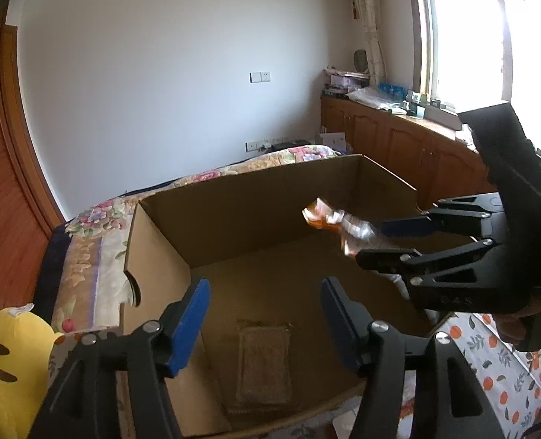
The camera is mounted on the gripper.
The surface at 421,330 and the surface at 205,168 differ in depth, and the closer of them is the surface at 421,330.
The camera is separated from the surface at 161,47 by 1.1 m.
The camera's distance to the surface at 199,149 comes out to 1.7 m.
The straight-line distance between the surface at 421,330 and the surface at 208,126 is 1.8 m.
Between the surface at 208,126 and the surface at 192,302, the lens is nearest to the surface at 192,302.
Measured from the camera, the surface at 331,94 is 1.7 m away.
